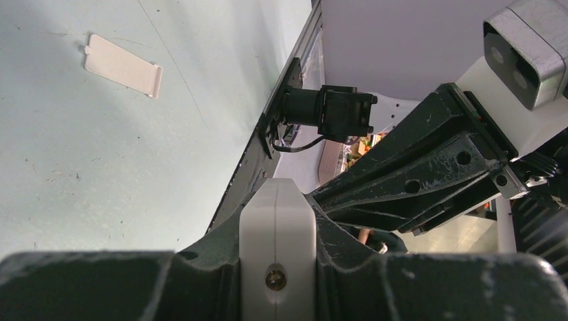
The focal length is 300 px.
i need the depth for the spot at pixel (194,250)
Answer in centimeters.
7.8 cm
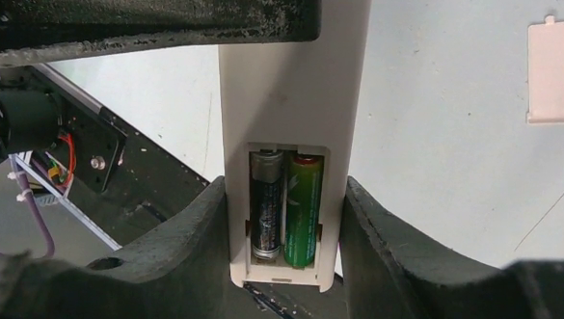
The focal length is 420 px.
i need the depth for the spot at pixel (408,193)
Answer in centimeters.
30.0 cm
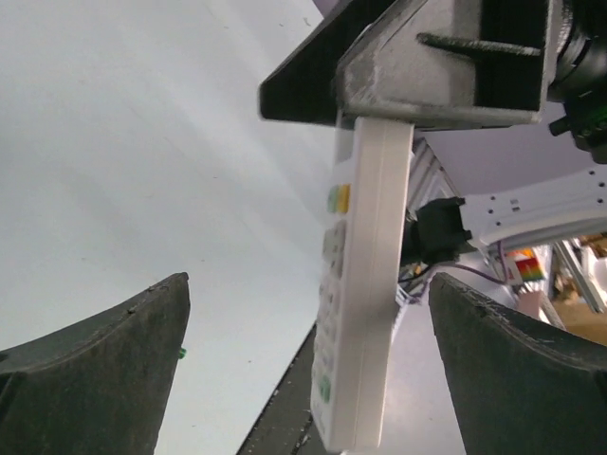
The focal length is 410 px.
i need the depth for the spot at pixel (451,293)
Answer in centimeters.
12.1 cm
